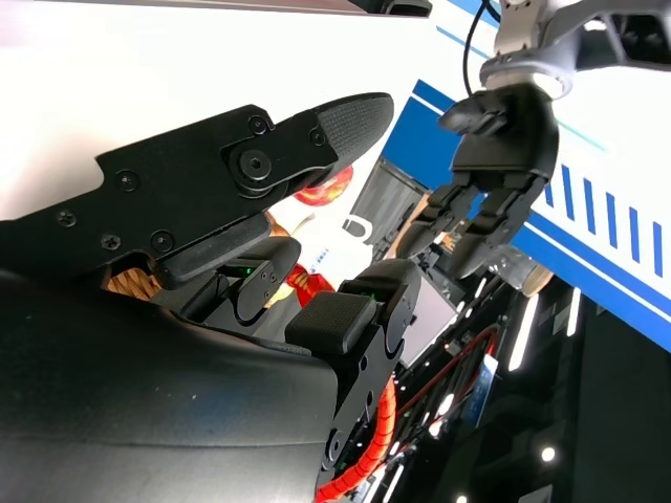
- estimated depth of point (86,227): 7.0 centimetres.
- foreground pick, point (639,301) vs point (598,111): Point (598,111).
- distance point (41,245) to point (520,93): 36.8 centimetres.
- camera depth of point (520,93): 34.4 centimetres.
